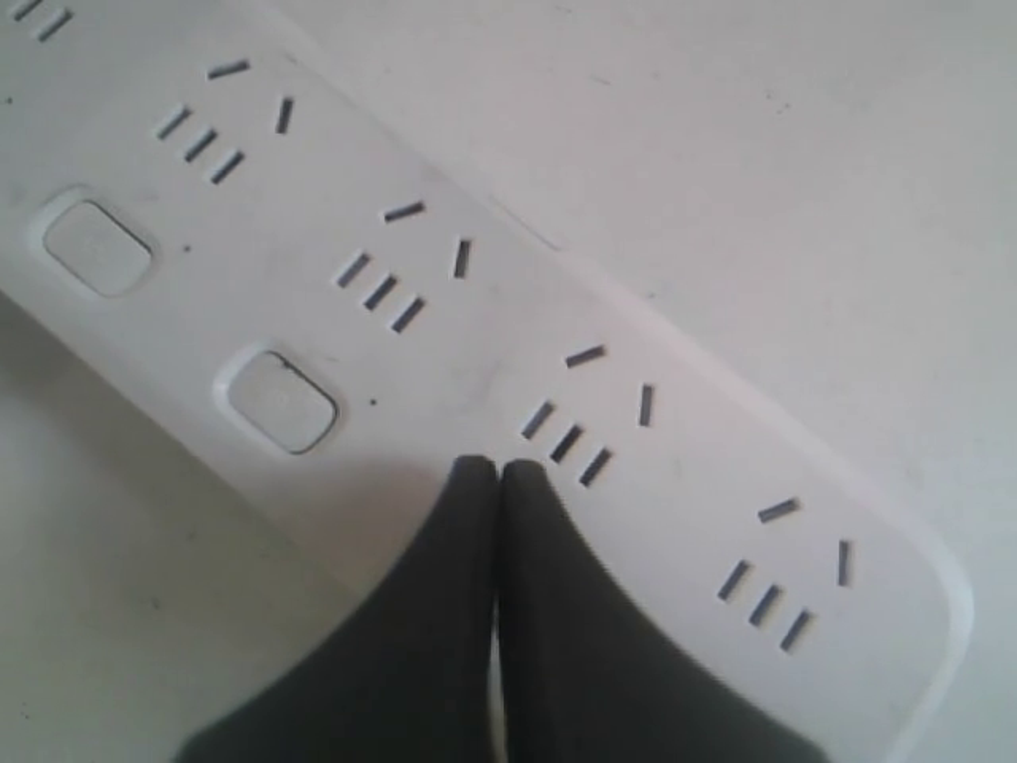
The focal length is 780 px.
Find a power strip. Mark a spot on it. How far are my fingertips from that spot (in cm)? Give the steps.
Where the fingertips would meet: at (503, 558), depth ~ 12.0 cm
Power strip: at (337, 326), depth ~ 12.7 cm
Forward = object depth - fingertip depth = 12.7 - 12.0 = 0.7 cm
Right of the fingertips ~ -2.7 cm
Down from the fingertips ~ -3.6 cm
Distance = sqrt(forward**2 + right**2 + down**2) = sqrt(0.7**2 + (-2.7)**2 + (-3.6)**2) = 4.6 cm
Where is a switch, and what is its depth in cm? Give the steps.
Position in the image: (274, 396)
Edges: (244, 369), (321, 437)
Span in the image = sqrt((321 - 244)**2 + (437 - 369)**2) = 103 px
True span ~ 1.7 cm
Distance from the camera = focal length * true span / span in the image = 780 * 1.7 / 103 = 12.9 cm
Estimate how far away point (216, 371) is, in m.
0.12
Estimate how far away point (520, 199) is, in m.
0.17
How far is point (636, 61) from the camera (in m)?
0.17
